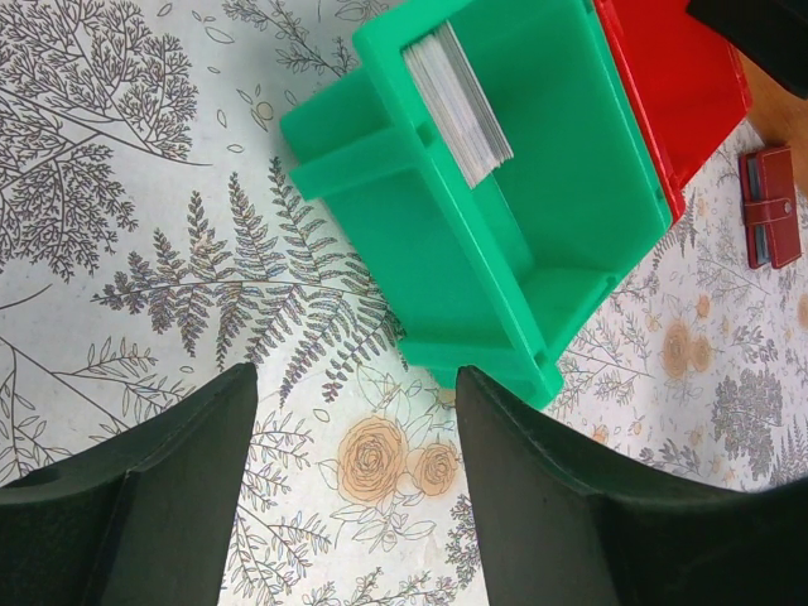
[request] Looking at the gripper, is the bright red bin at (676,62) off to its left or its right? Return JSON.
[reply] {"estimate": "right"}
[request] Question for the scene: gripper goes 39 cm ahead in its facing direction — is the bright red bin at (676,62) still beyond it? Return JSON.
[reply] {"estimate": false}
